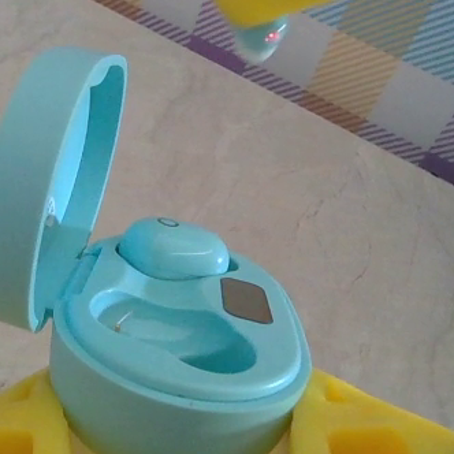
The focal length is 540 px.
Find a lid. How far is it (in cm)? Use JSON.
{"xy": [51, 157], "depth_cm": 6.7}
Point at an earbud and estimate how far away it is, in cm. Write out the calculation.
Pixel: (166, 248)
Edges: (122, 238), (228, 264)
Apparent span = √((228 − 122)² + (264 − 238)²) = 109 px
Real span ≈ 2.0 cm
Distance from the camera = focal length × real span ÷ apparent span = 540 × 2.0 ÷ 109 = 9.9 cm
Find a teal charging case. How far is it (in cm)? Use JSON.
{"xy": [200, 342], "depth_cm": 8.1}
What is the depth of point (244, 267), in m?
0.10
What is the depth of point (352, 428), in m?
0.07
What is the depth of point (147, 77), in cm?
59.6
